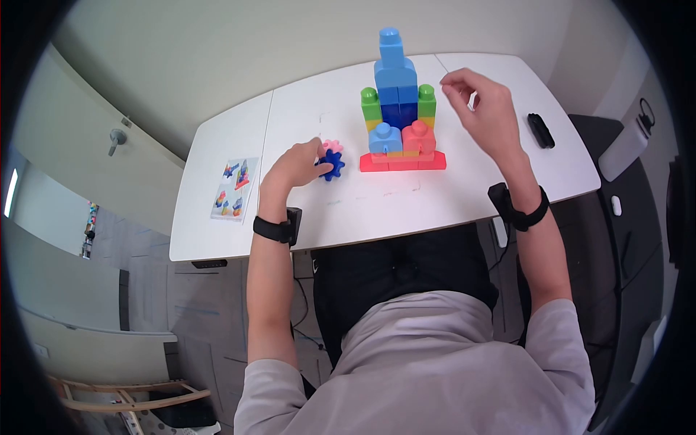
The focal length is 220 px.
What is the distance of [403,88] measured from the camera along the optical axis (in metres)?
0.300

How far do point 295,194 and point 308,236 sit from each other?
0.362 feet

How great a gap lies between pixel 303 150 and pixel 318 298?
38.9 cm

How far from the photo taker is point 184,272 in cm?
144.1

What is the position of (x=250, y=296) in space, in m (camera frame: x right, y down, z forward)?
(-0.163, 0.147, 0.344)

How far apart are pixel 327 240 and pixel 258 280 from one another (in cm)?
18.3

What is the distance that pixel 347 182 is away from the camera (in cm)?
50.2

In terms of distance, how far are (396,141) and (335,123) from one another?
0.246 metres

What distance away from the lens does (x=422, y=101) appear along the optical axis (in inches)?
12.74

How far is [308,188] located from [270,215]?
19.1cm

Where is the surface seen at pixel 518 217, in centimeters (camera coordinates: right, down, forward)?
(25.4, 0.7, 25.3)

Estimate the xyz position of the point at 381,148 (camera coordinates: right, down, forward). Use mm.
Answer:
(68, -119, 398)

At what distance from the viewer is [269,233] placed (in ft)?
1.143

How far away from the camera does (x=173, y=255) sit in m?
0.583

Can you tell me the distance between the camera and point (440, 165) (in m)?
0.448

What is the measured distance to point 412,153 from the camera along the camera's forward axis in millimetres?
422

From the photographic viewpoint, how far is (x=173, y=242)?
59.9 cm

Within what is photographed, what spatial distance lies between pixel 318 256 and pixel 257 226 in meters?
0.241
